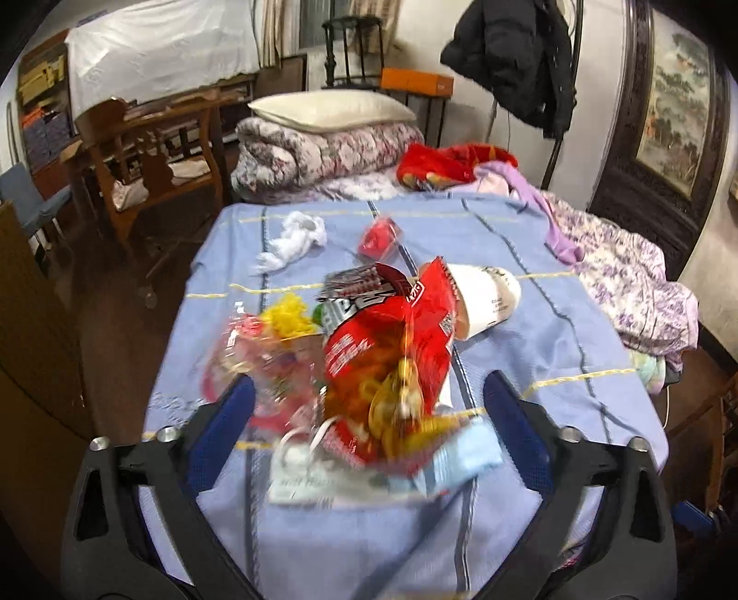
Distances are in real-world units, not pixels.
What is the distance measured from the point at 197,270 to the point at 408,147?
1.030 meters

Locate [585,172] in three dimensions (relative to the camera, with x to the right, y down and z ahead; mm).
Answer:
(1114, -633, 1052)

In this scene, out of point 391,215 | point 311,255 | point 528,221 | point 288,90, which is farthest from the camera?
point 288,90

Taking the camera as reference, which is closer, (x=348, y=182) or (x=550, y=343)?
(x=550, y=343)

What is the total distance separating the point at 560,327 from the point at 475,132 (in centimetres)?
150.8

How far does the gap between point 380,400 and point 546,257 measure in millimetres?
358

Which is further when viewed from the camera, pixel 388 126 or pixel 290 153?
pixel 388 126

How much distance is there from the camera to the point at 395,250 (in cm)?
32.7

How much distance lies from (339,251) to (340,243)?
0.050 feet

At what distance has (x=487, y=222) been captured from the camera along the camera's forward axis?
404 millimetres

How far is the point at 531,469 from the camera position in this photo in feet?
0.205

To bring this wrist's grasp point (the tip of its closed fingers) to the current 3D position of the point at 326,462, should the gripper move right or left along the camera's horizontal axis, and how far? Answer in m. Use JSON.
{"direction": "left", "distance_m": 0.026}

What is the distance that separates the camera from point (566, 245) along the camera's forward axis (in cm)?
57.8

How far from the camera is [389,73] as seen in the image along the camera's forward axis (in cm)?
117.2

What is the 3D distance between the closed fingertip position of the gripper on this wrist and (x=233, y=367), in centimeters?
7.8

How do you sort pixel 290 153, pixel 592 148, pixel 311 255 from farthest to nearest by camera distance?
pixel 592 148 → pixel 290 153 → pixel 311 255

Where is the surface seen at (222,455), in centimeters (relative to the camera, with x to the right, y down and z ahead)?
(-4.9, 5.3, 7.4)

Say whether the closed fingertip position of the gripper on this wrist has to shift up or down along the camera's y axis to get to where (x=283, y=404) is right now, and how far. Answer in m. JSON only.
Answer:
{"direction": "down", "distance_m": 0.026}

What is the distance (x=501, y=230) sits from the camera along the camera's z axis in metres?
0.391

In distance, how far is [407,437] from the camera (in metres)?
0.099

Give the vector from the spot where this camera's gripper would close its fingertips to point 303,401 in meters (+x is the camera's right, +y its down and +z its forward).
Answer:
(-0.036, 0.024, 0.015)

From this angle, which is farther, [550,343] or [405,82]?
[405,82]

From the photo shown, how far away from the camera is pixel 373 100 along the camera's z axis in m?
1.023

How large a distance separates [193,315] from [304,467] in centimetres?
19.3

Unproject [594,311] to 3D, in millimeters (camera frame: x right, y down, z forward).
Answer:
(280, 20, 273)

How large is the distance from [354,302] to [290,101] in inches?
43.21

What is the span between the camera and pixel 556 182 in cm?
120.3
